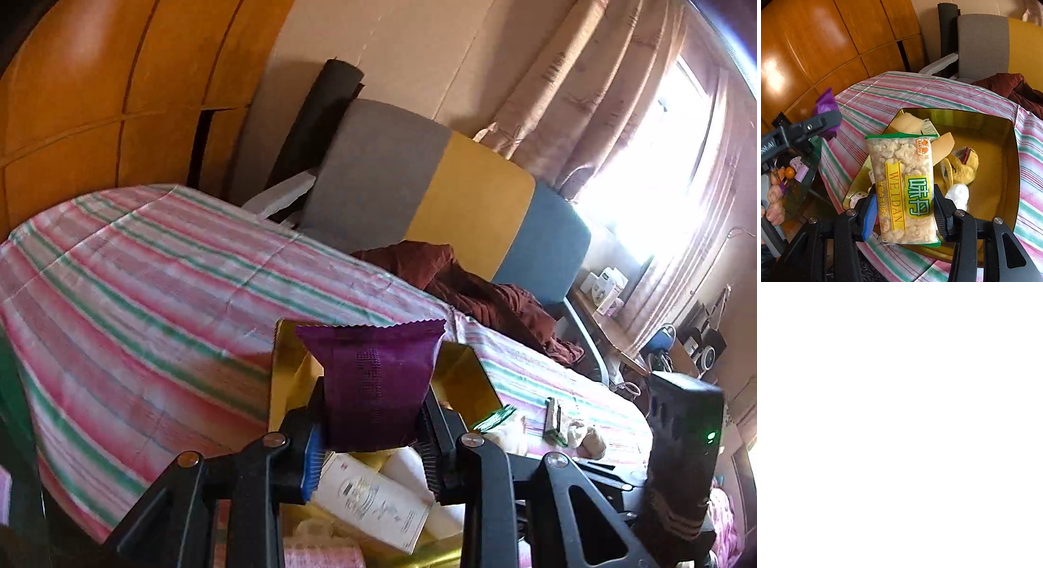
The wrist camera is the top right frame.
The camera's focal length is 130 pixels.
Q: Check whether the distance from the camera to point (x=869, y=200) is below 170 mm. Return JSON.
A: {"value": true}
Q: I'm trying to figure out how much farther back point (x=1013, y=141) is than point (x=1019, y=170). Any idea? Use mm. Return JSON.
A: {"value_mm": 43}
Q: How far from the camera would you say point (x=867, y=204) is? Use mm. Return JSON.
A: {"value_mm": 87}
